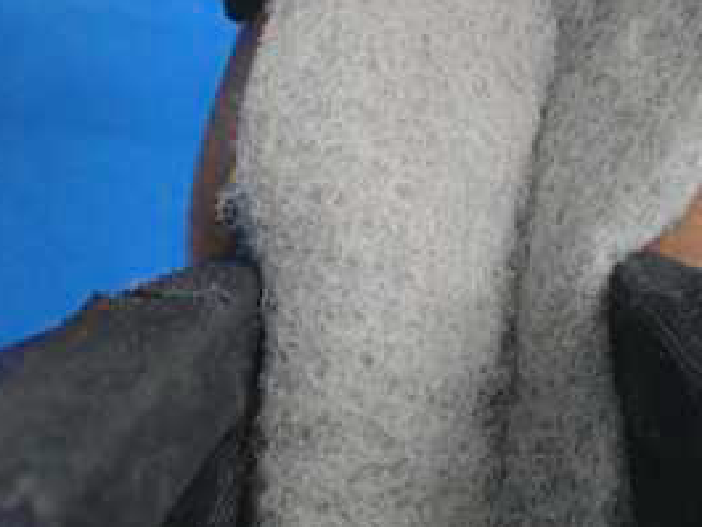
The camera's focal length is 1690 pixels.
Operator: Say the depth of pixel (554, 470).
Robot: Roughly 144 millimetres from the viewpoint.
Operator: Say the depth of pixel (687, 22).
Robot: Roughly 150 millimetres from the viewpoint.
Operator: Say the depth of pixel (133, 403).
Robot: Roughly 108 millimetres from the viewpoint.
